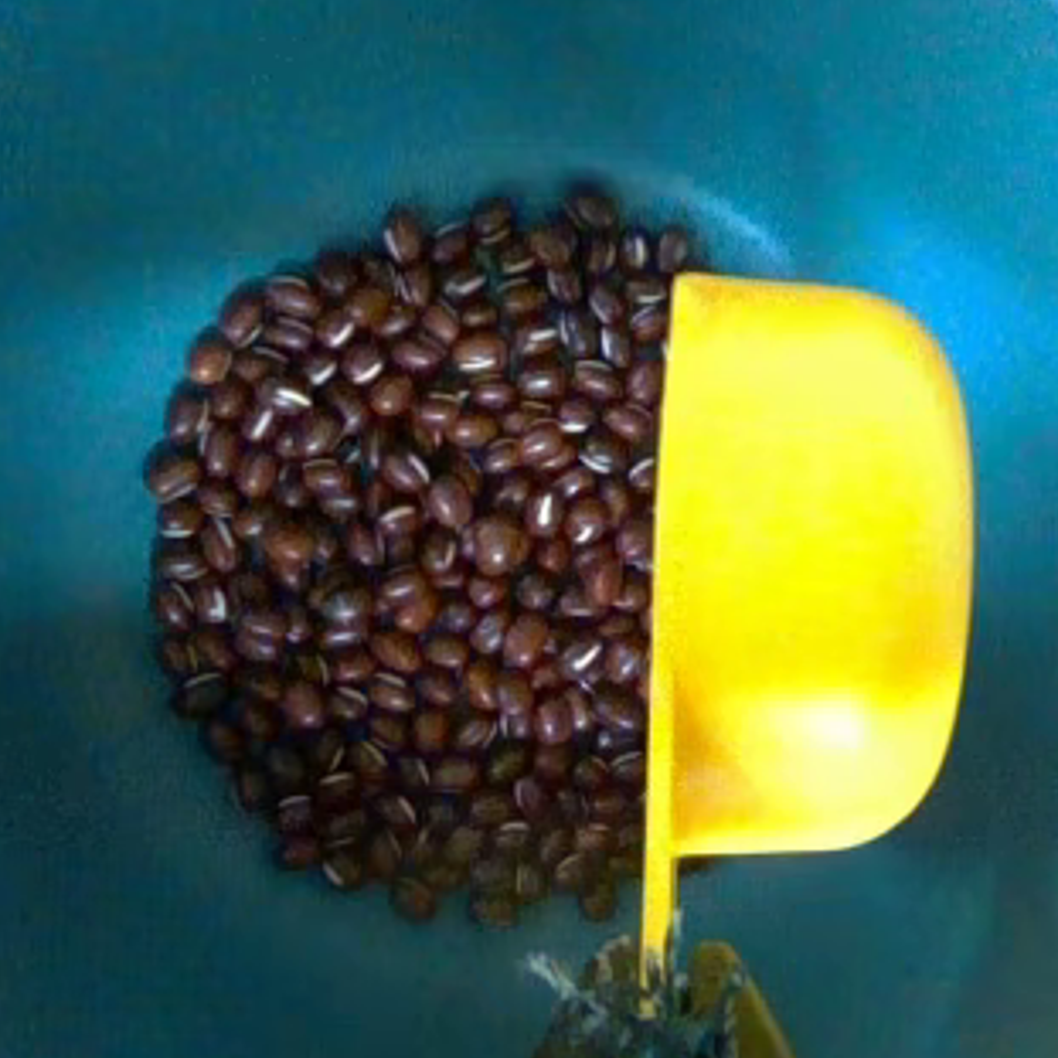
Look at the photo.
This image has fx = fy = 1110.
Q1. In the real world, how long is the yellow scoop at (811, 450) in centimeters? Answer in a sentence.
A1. It's 5.7 centimeters long.

